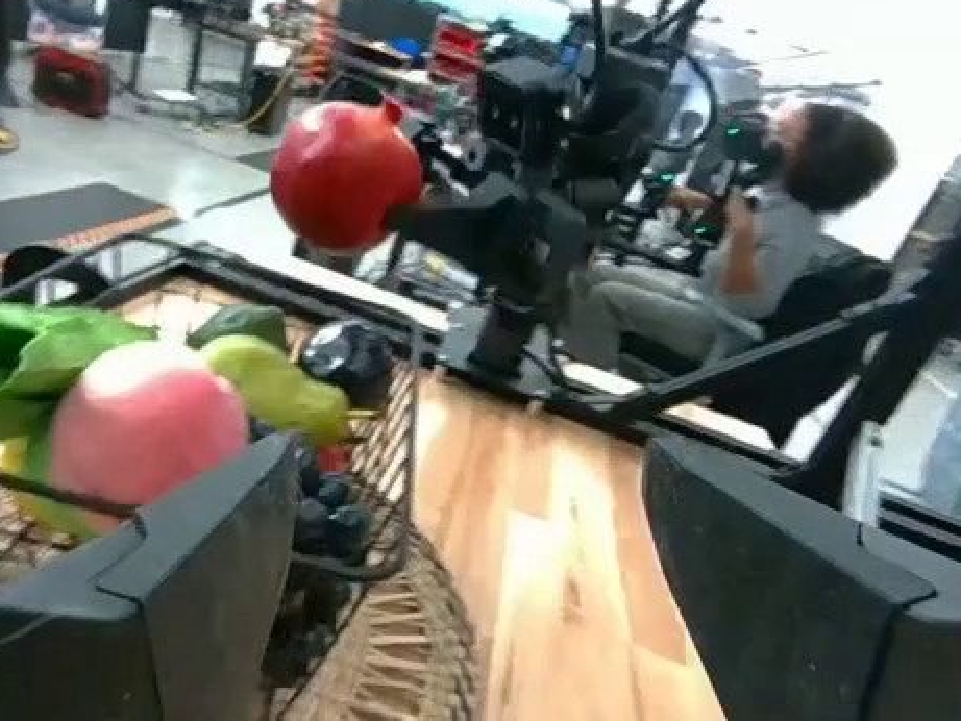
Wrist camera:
> Would a 30 mm slot accommodate the red pomegranate at (347, 169) widthwise?
1: No
2: Yes
1
> What's the distance from my viewpoint to the dark fruit at (315, 526)?
1: 276 mm
2: 537 mm
1
> Range to the red pomegranate at (347, 169)?
1: 692 mm
2: 327 mm
3: 154 mm
2
